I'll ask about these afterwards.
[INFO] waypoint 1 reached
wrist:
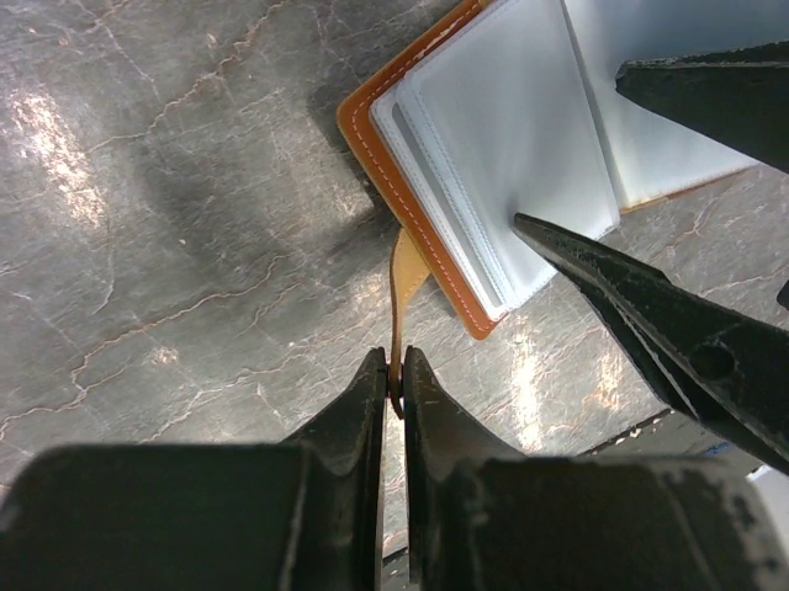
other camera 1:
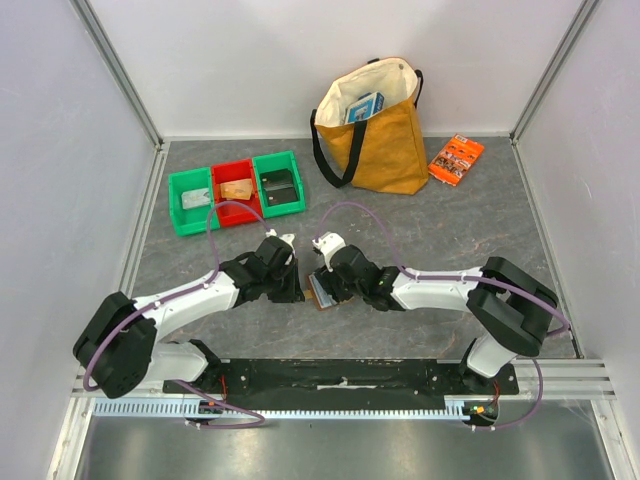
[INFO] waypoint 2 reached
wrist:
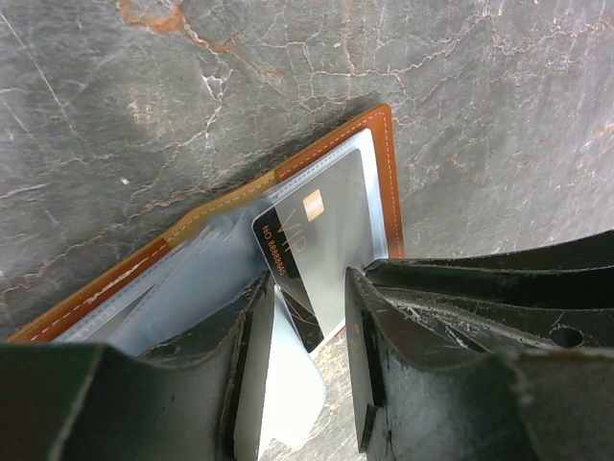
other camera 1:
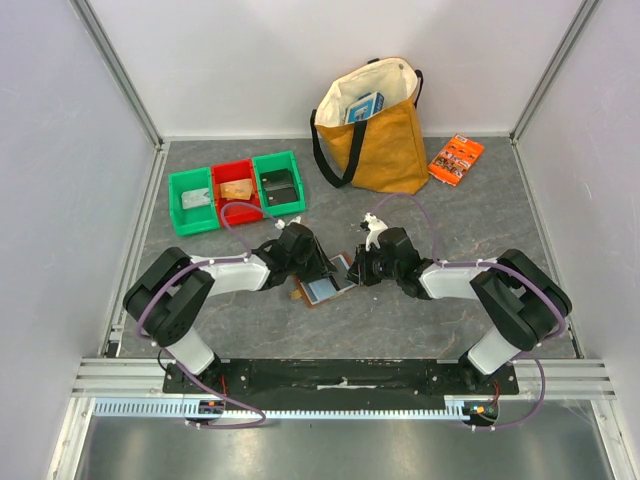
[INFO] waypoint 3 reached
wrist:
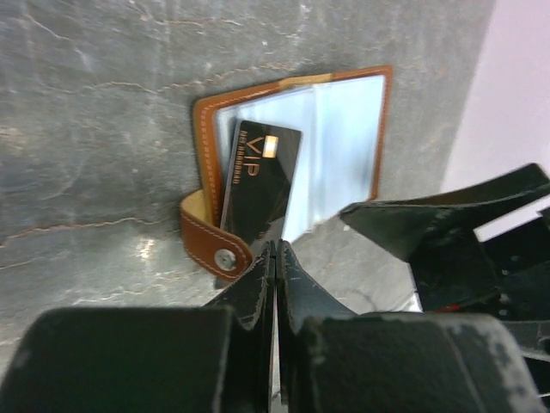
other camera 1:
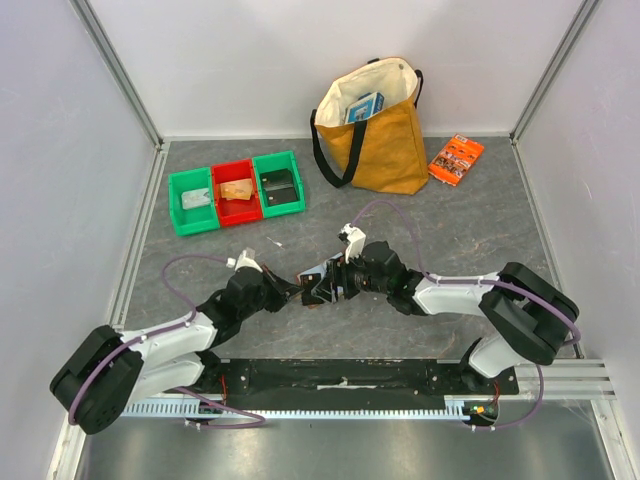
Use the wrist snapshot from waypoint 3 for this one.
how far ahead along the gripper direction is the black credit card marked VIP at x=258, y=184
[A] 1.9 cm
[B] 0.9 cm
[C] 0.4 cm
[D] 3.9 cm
D
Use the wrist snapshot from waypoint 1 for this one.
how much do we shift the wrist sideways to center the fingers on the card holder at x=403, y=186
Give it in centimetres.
right: 0.3 cm
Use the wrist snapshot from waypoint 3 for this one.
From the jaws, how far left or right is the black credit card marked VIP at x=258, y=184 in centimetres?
left: 0.9 cm
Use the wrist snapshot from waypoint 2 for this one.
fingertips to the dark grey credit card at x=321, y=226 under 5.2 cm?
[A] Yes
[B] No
A
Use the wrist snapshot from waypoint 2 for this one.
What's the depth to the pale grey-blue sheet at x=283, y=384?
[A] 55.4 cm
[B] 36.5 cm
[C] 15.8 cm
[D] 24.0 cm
C
